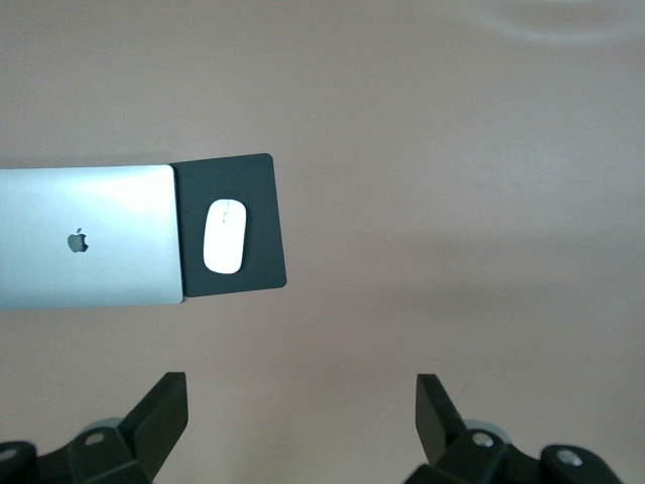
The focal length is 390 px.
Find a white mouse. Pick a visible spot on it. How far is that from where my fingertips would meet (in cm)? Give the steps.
Where the fingertips would meet: pixel (301, 394), depth ≈ 16.4 cm
White mouse: pixel (227, 214), depth ≈ 58.7 cm
Forward = object depth - fingertip depth = 58.7 - 16.4 = 42.3 cm
Right of the fingertips ≈ -13.8 cm
Down from the fingertips ≈ -11.0 cm
Distance = √(forward² + right² + down²) = √(42.3² + (-13.8)² + (-11.0)²) = 45.8 cm
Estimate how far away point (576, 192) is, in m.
0.623
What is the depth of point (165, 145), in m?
0.588
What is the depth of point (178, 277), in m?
0.600
